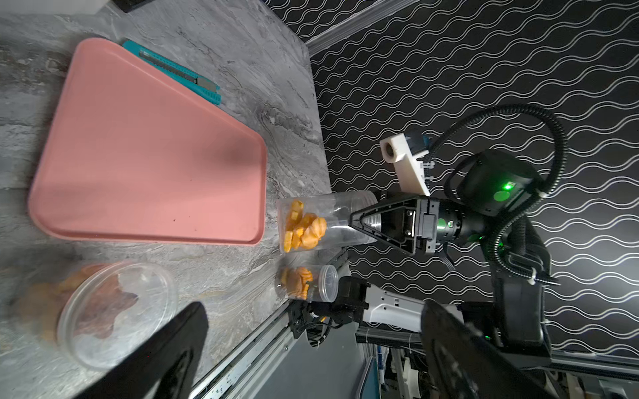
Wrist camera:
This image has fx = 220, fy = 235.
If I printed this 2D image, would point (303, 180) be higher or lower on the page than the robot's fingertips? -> Higher.
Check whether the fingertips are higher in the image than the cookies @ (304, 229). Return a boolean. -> False.
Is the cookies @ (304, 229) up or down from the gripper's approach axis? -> Down.
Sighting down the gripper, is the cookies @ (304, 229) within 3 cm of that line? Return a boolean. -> False
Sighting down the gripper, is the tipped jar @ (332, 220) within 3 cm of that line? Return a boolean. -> False
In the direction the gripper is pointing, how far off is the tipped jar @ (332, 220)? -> Approx. 16.9 cm.
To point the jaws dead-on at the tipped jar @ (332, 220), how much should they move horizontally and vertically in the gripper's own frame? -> 2.2 cm right, 7.0 cm down.
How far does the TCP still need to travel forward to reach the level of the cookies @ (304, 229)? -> Approx. 15.1 cm.
